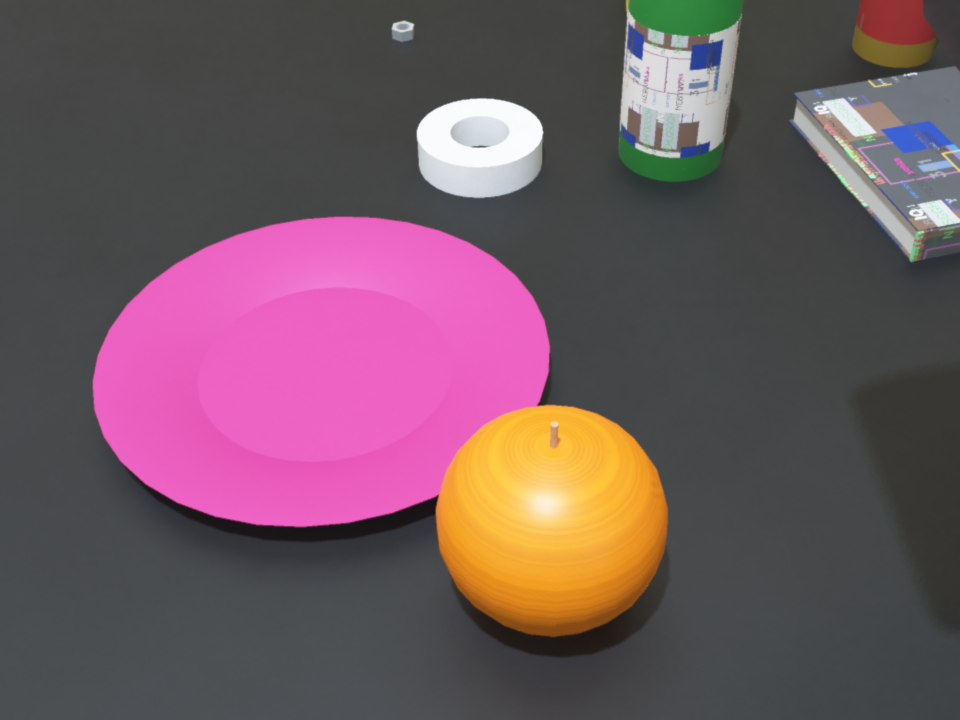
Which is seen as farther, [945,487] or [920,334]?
[920,334]

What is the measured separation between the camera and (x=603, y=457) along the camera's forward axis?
15.93 inches

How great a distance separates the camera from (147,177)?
0.659 meters

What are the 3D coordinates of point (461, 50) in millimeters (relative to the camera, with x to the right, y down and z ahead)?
(-11, -191, 754)

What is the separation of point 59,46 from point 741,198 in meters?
0.436

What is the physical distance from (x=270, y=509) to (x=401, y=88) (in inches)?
13.25

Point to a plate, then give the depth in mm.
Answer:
(316,369), 539 mm

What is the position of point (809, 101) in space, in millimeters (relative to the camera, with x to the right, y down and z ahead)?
(180, -141, 669)

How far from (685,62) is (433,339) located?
0.189 m

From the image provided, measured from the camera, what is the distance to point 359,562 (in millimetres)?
465

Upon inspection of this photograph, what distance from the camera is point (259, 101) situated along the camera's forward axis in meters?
0.714

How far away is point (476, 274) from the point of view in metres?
0.572

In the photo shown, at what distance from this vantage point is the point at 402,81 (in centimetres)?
72.8

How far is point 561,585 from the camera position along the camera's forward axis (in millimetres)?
394

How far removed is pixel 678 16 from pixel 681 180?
0.309ft

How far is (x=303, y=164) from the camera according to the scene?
0.665 m

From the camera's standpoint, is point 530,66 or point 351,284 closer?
point 351,284

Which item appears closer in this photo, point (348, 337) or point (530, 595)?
point (530, 595)
